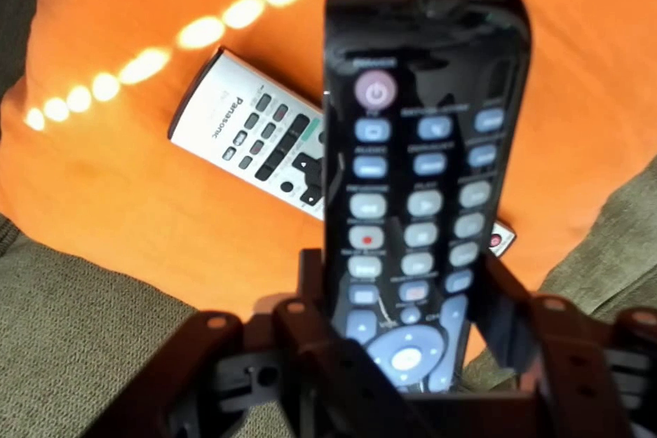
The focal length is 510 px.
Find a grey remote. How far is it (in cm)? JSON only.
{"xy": [234, 125], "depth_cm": 23.5}
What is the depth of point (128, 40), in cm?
23.7
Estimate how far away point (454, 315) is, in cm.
15.4
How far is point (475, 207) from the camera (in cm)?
13.3
